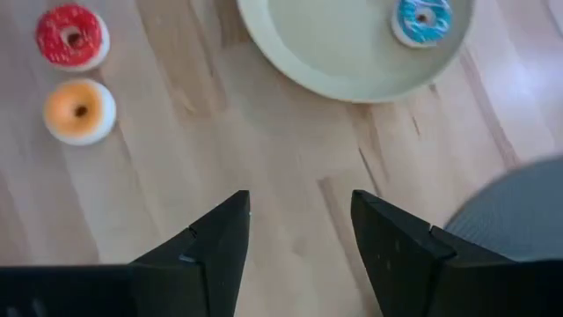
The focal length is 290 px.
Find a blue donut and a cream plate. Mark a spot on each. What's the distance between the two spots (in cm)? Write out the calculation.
Blue donut: pixel (423, 20), depth ≈ 24.0 cm
Cream plate: pixel (342, 53), depth ≈ 24.4 cm
Difference in the image plane ≈ 7.3 cm
Depth difference = 24.4 - 24.0 = 0.4 cm
Straight-line distance = sqrt(difference in the image plane^2 + depth difference^2) = sqrt(7.3^2 + 0.4^2) = 7.3 cm
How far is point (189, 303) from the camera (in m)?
0.051
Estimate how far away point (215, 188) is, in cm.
22.9
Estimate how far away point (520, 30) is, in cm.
26.6
